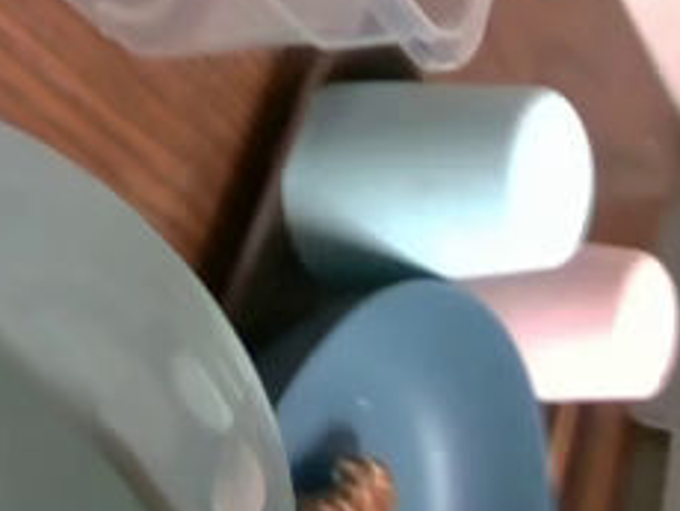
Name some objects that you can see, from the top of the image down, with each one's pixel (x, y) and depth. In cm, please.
1. light blue cup: [379, 181], 30.7 cm
2. pink cup: [601, 326], 35.3 cm

